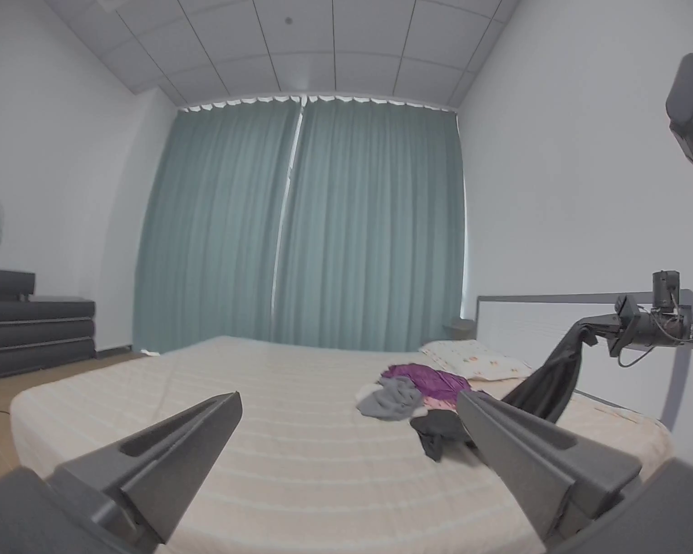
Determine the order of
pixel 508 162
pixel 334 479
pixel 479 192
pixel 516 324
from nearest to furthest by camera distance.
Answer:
pixel 334 479
pixel 516 324
pixel 508 162
pixel 479 192

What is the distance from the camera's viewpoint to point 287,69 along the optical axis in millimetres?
1814

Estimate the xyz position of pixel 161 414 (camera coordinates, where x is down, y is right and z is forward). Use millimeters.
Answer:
(386, -528, 500)

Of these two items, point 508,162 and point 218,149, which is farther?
point 218,149

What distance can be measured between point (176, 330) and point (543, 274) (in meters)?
2.919

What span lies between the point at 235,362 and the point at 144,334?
1784mm

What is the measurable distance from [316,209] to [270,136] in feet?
3.193

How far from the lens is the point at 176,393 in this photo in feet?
2.107

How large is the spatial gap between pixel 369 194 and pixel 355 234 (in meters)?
0.398

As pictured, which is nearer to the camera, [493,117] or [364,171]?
[493,117]

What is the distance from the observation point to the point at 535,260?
111.2 centimetres

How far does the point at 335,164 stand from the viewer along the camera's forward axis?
2.095 m

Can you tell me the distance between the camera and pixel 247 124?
7.043ft

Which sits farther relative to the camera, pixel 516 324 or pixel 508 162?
pixel 508 162

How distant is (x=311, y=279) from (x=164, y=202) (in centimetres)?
181.7

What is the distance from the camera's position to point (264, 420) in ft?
1.983

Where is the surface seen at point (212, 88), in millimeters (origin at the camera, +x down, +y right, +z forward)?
(-2083, -1476, 1945)

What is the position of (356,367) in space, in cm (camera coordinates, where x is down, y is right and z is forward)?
(49.3, 5.1, 123.0)

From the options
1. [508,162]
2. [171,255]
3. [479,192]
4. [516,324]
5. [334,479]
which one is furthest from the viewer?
[171,255]

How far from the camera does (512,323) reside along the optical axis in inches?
49.13

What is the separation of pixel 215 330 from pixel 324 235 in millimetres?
1310

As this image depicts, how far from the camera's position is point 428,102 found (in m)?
2.137

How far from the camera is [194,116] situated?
7.125 feet
